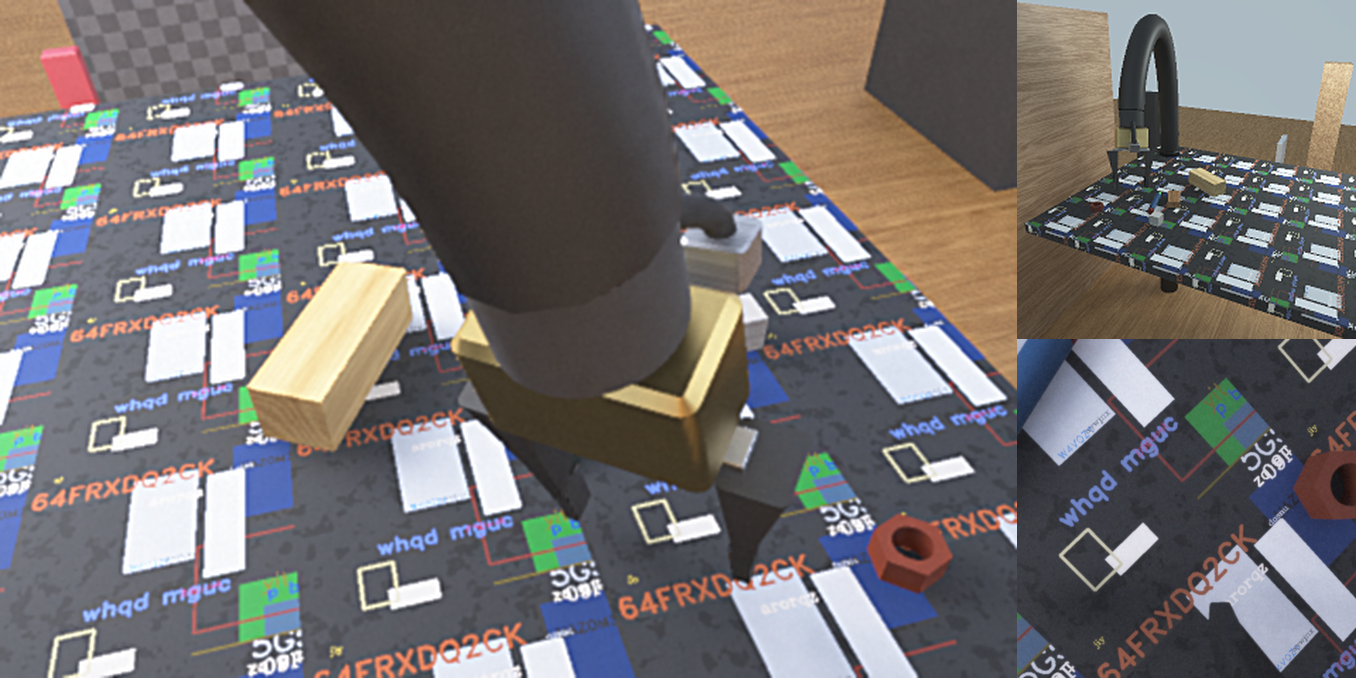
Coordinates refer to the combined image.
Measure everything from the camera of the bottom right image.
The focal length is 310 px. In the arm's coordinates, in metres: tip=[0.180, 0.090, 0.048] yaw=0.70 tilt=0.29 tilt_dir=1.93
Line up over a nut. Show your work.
Nut: pixel (1355, 481)
Going straight down, the gripper lands at: (1109, 604)
Offset right in the image ≈ 0.122 m
Offset up in the image ≈ 0.061 m
Image right, in the arm's axes = (cos(yaw), sin(yaw)) = (cos(0.70), sin(0.70)) = (0.765, 0.644)
Image up, in the arm's axes = (-sin(yaw), cos(yaw)) = (-0.644, 0.765)
Move = offset right × image right + offset up × image up = 0.122 × (0.765, 0.644) + 0.061 × (-0.644, 0.765) = (0.054, 0.125) m
Target = tip + move = (0.180, 0.090) + (0.054, 0.125) = (0.234, 0.215) m
Length of the move = √(0.054² + 0.125²) = 0.136 m
Lined up already (within 0.02 m)? 0.136 ≥ 0.02, so no
